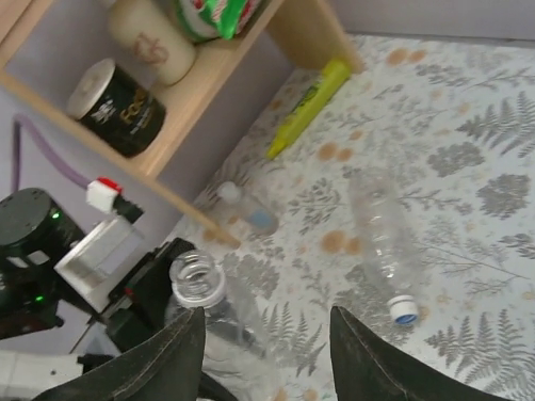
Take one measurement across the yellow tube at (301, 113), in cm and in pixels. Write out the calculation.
Real size ≈ 21.2 cm
Edges: (267, 155), (344, 63)
Apparent size = √((344 − 267)² + (155 − 63)²) = 120 px
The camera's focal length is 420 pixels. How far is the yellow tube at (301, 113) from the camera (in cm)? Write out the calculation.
Distance = focal length × real size / apparent size = 420 × 21.2 / 120 = 74.2 cm
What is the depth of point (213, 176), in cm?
88.7
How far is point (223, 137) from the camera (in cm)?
87.2
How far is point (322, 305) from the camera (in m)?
0.579
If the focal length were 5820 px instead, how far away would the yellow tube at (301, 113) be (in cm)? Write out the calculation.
Distance = focal length × real size / apparent size = 5820 × 21.2 / 120 = 1028.2 cm
